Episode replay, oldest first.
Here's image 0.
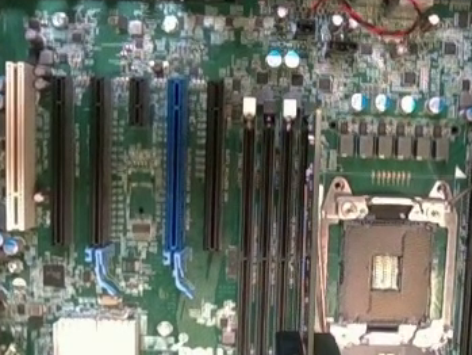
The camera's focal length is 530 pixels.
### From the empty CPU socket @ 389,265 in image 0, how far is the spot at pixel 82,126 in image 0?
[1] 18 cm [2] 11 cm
[1] 18 cm

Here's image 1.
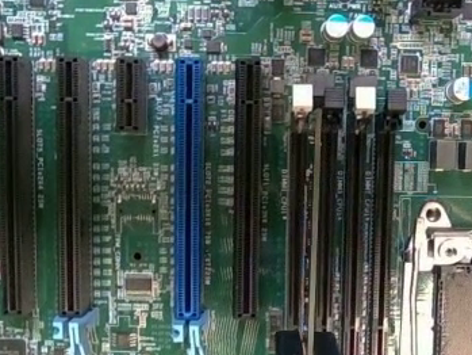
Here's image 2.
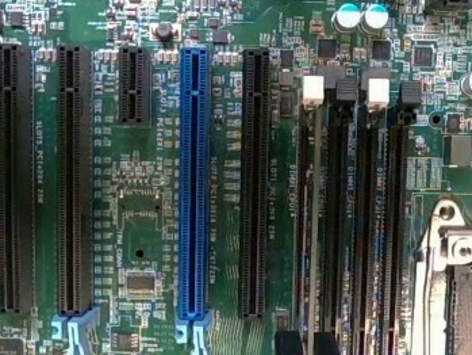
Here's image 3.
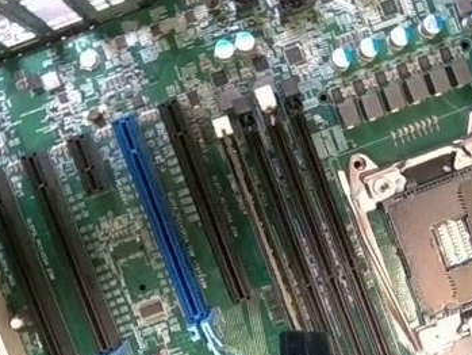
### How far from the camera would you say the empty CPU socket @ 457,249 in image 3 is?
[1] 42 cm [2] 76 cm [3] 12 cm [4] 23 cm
[4] 23 cm

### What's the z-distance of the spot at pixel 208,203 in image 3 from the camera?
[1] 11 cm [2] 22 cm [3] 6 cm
[2] 22 cm

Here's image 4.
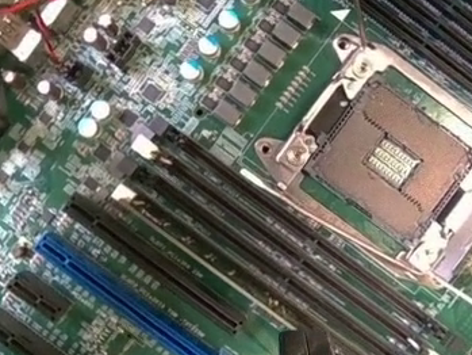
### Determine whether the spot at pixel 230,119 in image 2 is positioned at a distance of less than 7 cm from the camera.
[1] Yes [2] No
[2] No

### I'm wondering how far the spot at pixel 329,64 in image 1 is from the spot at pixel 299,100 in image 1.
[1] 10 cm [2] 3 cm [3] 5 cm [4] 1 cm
[2] 3 cm

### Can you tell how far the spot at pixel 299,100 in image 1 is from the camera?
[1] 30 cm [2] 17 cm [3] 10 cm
[2] 17 cm

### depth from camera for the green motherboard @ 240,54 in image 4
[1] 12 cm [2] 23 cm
[2] 23 cm

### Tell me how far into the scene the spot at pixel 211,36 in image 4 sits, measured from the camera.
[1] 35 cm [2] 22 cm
[2] 22 cm

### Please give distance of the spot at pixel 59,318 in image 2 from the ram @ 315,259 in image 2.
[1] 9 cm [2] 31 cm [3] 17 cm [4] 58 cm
[1] 9 cm

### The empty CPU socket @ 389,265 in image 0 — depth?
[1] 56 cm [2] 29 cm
[2] 29 cm

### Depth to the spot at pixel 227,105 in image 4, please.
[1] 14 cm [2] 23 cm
[2] 23 cm

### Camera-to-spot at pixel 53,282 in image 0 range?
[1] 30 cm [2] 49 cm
[1] 30 cm

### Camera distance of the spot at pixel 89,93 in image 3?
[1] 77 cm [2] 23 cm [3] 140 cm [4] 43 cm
[2] 23 cm

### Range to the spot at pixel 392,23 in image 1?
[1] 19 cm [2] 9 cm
[1] 19 cm

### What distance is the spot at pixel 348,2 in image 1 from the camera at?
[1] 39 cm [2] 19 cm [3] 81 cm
[2] 19 cm

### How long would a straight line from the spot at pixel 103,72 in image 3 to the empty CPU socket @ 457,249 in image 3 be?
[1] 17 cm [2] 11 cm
[1] 17 cm

